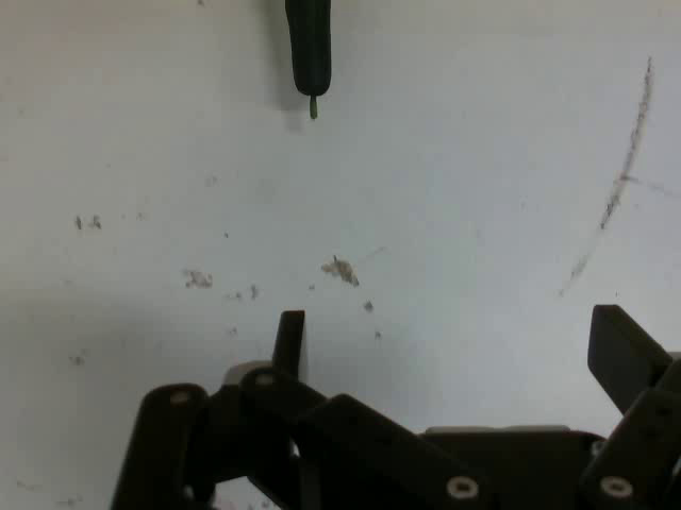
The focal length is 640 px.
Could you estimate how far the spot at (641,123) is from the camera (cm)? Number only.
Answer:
35.5
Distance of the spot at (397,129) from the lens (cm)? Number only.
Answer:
35.3
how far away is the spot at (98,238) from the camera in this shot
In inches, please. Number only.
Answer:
13.5
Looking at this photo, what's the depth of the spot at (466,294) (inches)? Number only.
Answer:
13.5
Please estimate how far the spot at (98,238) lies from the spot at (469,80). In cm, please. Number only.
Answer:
21.8
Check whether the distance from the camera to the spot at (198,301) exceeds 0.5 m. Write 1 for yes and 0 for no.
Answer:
0
